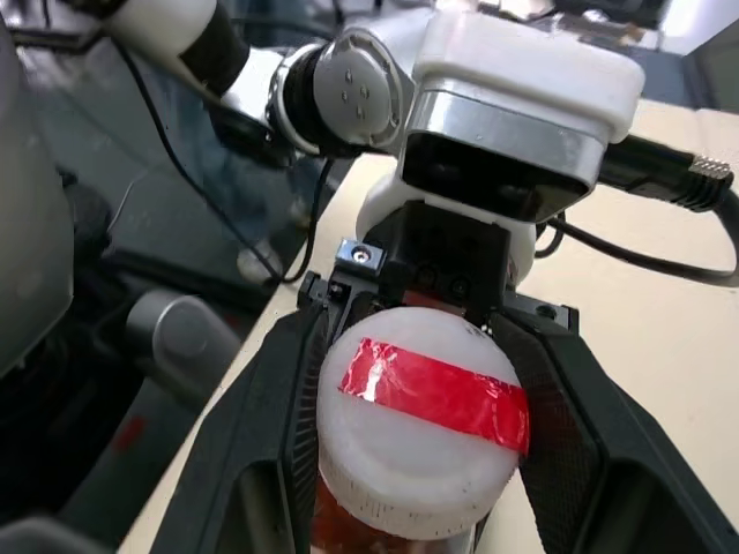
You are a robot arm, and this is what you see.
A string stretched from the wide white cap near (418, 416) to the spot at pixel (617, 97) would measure 0.070 m.
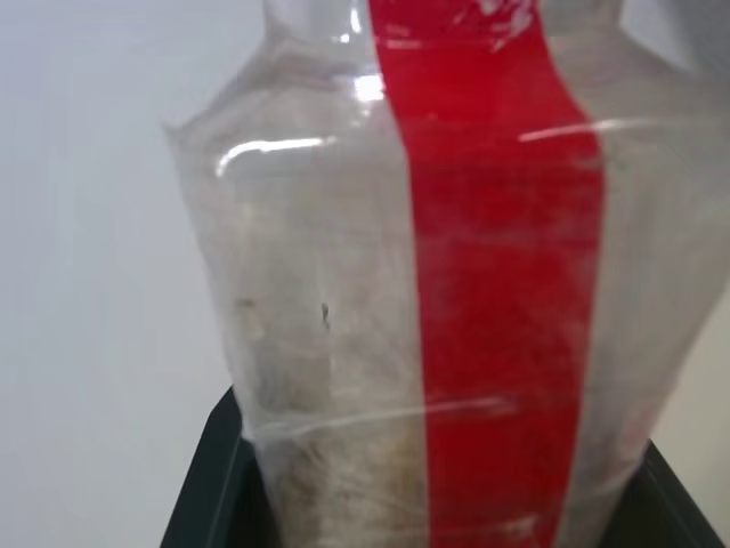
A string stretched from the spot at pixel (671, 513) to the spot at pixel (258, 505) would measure 0.058 m.
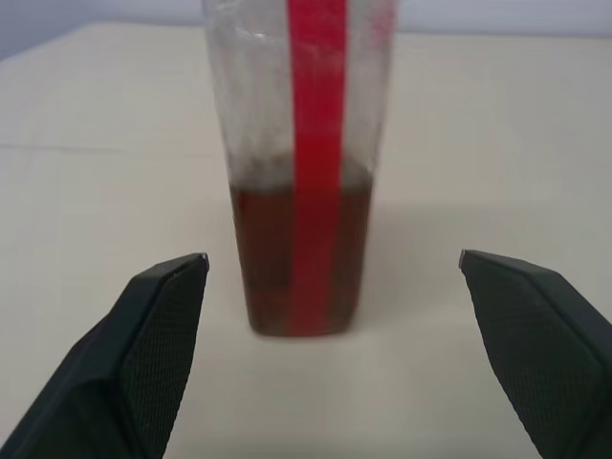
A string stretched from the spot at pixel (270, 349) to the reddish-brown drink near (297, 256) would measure 0.039 m.
